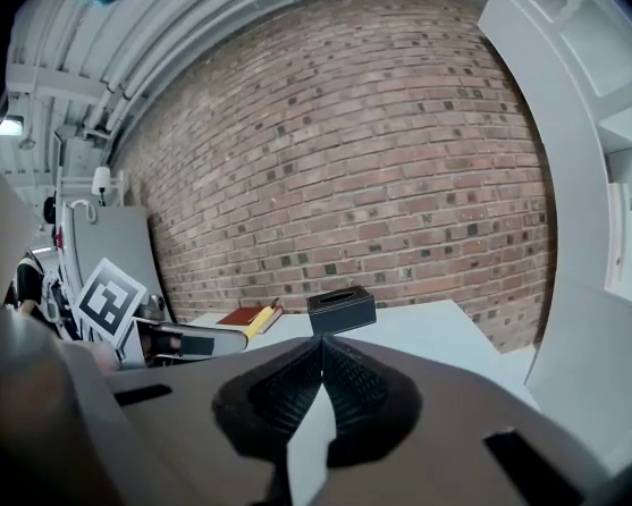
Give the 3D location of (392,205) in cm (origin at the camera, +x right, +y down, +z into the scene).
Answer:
(25.4, -15.8, 53.1)

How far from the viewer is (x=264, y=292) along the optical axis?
2.409ft

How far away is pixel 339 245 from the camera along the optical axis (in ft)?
1.99

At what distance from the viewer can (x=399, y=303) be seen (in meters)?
0.57

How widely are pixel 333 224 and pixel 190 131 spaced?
1.00m

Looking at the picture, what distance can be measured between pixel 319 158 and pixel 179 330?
620mm

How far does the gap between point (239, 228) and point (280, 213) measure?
213mm

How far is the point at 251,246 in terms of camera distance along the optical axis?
2.349ft

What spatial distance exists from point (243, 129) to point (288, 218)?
1.551 feet

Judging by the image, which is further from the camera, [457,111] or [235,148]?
[235,148]

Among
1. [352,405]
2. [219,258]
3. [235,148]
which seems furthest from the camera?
[219,258]

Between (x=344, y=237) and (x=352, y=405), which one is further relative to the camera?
(x=344, y=237)

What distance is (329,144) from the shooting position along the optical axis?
552 millimetres

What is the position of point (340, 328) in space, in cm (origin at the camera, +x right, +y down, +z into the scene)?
(7.3, 22.6, 48.6)

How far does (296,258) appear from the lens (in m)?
0.66

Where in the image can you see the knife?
(256,319)

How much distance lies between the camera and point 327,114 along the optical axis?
20.95 inches

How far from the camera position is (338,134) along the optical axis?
21.12 inches
